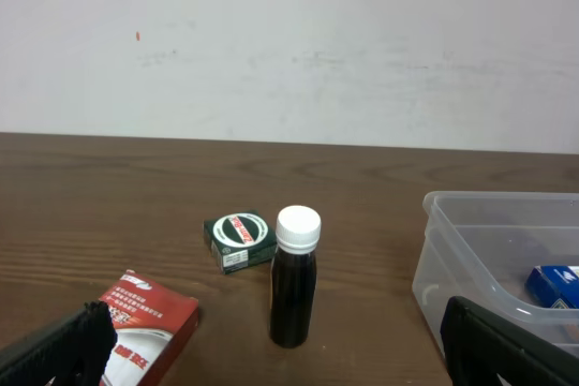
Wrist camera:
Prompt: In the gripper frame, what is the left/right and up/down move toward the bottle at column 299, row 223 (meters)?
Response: Right: 0.020 m, down: 0.046 m.

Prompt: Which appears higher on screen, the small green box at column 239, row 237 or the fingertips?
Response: The small green box at column 239, row 237.

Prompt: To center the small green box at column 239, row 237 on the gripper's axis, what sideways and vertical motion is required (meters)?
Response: Left: 0.029 m, down: 0.120 m.

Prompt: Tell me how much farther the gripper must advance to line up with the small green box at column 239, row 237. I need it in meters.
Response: Approximately 0.222 m.

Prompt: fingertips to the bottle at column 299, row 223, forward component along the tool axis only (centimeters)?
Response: Approximately 12.6 cm.

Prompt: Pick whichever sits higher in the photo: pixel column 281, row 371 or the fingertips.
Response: The fingertips.

